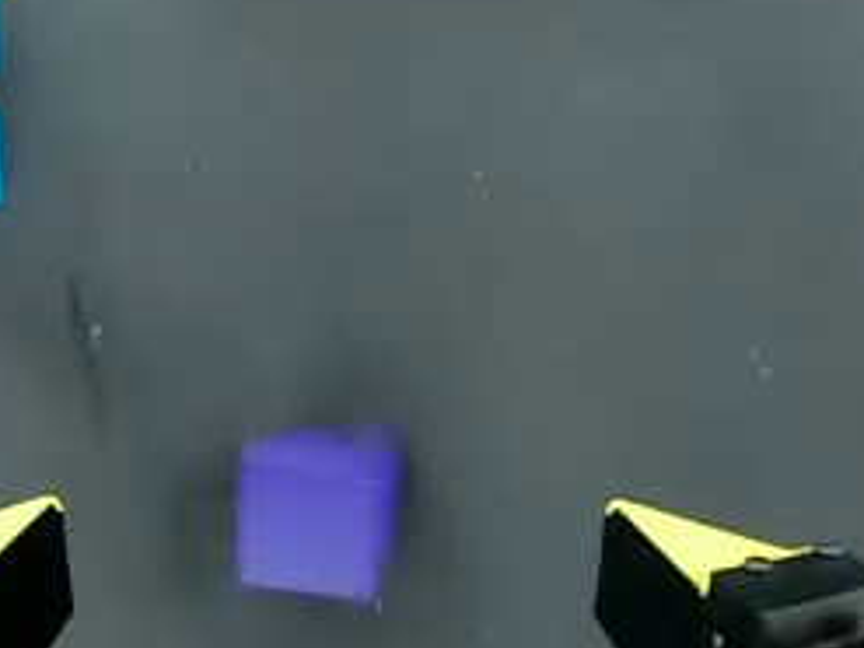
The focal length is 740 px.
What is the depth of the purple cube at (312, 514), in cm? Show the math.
True size ≈ 3.3 cm
Edge pixels: (239, 514), (397, 514)
Apparent size = 397 - 239 = 158 px
Depth = focal length * true size / apparent size = 740 * 3.3 / 158 = 15.5 cm
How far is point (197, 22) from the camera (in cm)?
19.8
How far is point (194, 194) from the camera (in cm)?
19.2
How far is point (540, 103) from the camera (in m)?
0.17
